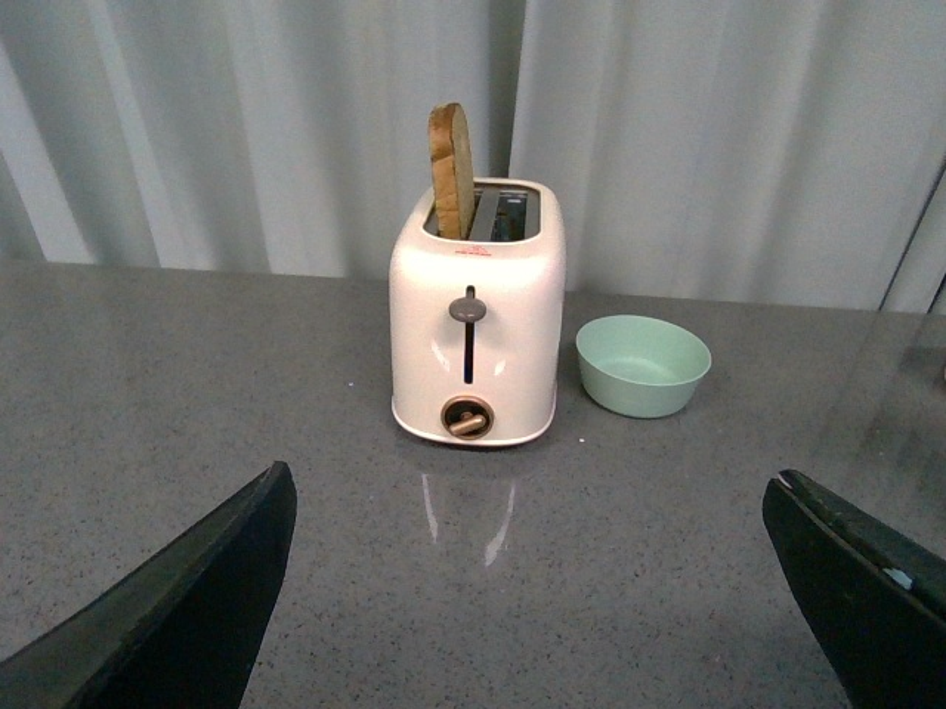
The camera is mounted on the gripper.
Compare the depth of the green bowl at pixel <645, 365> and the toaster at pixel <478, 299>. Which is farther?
the green bowl
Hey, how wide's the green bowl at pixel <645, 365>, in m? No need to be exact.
0.11 m
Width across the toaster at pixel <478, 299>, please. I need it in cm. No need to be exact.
12 cm
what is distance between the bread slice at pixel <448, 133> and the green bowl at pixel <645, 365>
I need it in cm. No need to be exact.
30 cm
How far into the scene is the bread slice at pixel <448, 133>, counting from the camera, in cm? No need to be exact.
42 cm
